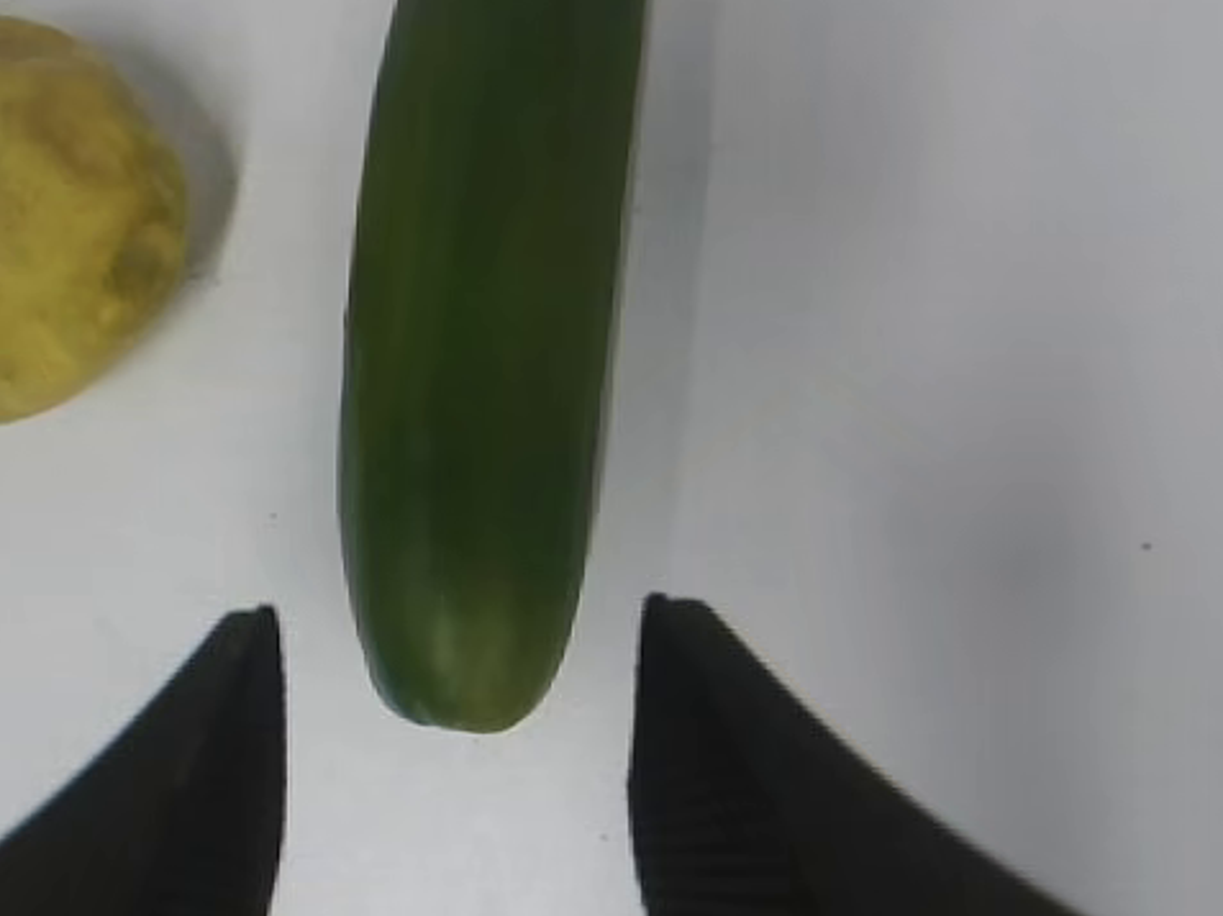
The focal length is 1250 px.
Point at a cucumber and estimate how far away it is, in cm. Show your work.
Position in the image: (485, 280)
Edges: (349, 272), (619, 302)
Span in the image = sqrt((619 - 349)^2 + (302 - 272)^2) = 272 px
Actual span ≈ 4.8 cm
Distance = focal length * actual span / span in the image = 1250 * 4.8 / 272 = 22.1 cm
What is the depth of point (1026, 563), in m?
0.232
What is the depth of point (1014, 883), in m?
0.075
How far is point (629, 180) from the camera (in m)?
0.234
